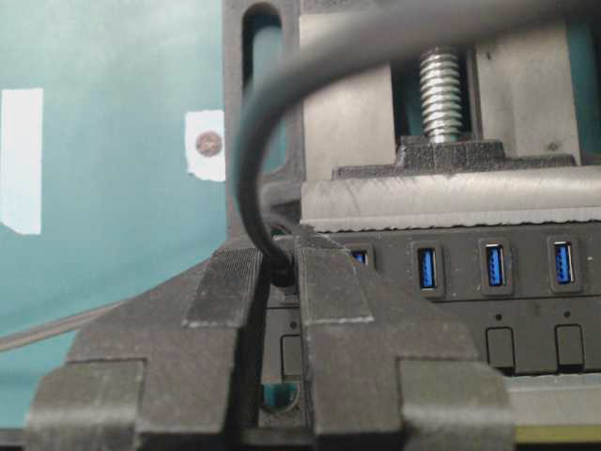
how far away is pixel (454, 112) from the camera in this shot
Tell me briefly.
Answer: Somewhere near 205 millimeters.
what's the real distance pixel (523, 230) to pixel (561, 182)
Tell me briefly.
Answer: About 19 millimeters.
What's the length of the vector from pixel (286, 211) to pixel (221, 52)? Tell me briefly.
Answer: I'd say 79 millimeters.
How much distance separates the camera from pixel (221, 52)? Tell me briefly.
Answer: 258 millimeters or so.
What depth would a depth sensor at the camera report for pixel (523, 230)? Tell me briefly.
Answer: Looks like 188 millimeters.
